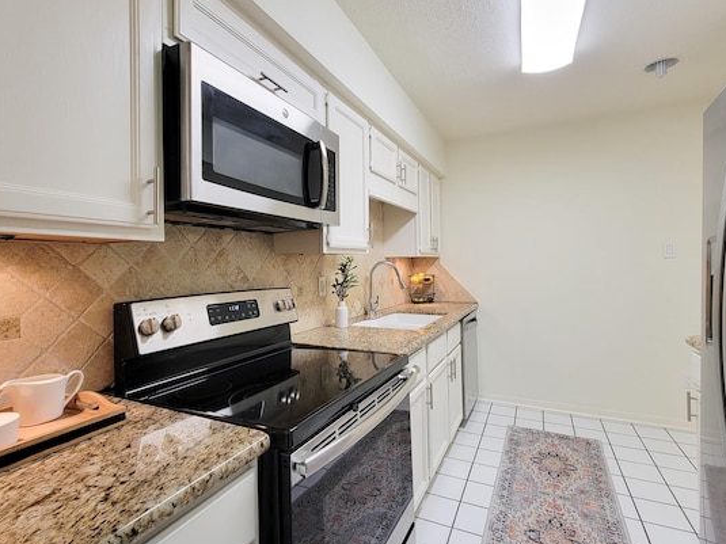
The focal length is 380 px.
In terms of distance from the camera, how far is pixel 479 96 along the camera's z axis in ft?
8.47

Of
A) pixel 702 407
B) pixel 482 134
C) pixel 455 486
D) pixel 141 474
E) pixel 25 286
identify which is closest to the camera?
pixel 141 474

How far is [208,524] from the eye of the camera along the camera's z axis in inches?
25.7

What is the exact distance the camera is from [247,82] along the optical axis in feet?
3.62

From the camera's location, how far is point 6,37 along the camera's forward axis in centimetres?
63

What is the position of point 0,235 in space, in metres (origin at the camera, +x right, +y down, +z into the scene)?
(-0.74, -0.08, 0.77)

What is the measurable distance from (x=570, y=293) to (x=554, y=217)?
64 centimetres

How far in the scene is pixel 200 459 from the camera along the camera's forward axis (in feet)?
2.22

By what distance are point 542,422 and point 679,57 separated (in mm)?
2523

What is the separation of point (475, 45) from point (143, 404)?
2.18 m

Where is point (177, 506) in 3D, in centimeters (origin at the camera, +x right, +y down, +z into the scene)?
(-28, 36, 58)

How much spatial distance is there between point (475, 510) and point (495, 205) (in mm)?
2365

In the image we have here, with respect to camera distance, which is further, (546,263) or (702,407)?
(546,263)

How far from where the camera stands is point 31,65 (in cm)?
67

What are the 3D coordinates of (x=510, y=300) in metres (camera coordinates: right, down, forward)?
(1.29, 0.25, 3.27)

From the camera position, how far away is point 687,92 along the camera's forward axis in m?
2.54

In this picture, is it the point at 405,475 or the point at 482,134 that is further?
the point at 482,134

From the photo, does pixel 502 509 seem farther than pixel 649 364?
No

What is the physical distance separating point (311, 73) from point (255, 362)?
47.0 inches

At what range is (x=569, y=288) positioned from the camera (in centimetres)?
308

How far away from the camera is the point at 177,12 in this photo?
0.97 meters

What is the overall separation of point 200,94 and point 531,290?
298cm

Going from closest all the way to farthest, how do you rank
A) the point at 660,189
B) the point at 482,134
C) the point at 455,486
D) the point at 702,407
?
the point at 702,407
the point at 455,486
the point at 660,189
the point at 482,134
